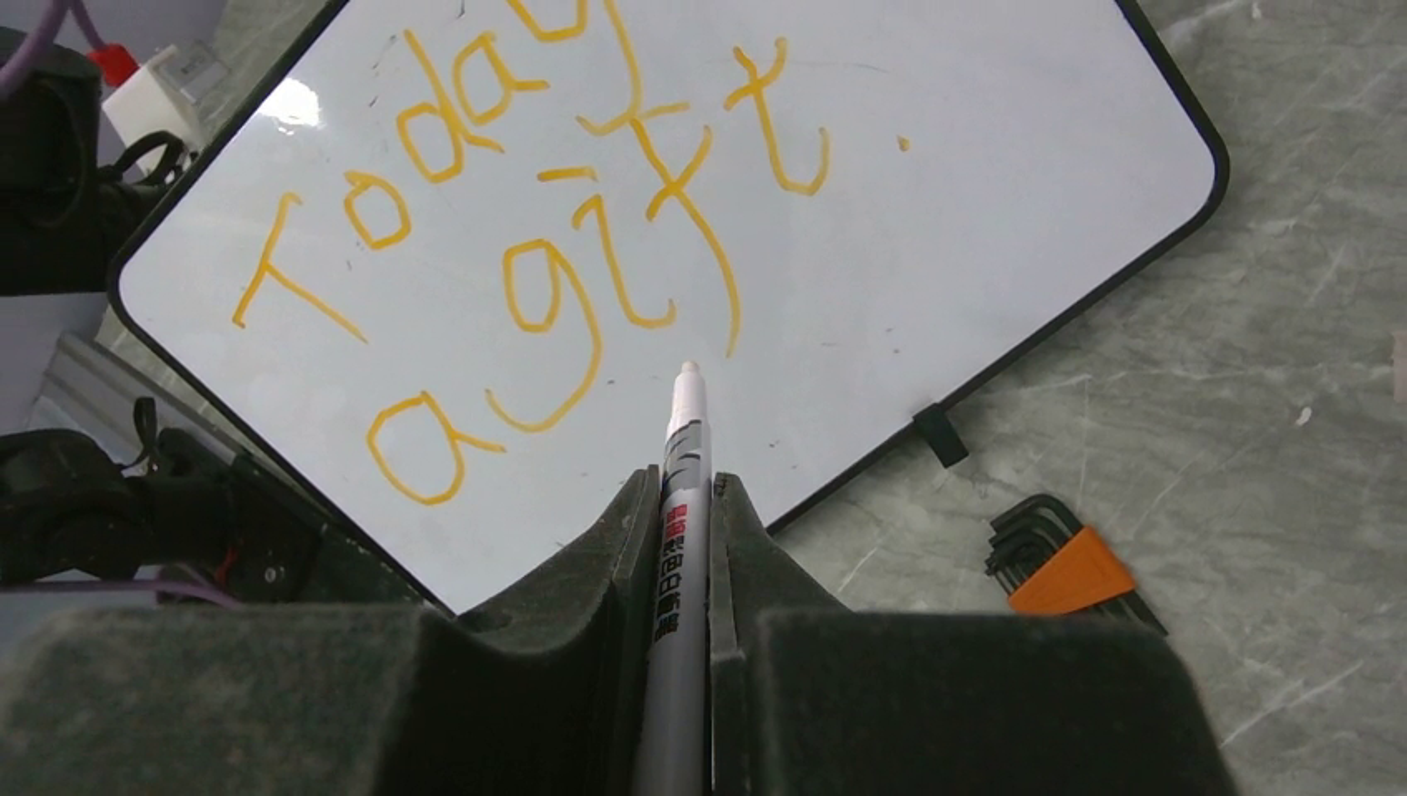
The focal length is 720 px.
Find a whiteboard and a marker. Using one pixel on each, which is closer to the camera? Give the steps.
Whiteboard: at (442, 266), depth ≈ 32.0 cm
Marker: at (671, 728), depth ≈ 8.1 cm
Compare the depths: 8.1 < 32.0
Answer: marker
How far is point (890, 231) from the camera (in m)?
0.305
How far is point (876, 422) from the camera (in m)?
0.334
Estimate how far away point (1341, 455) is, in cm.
29.5
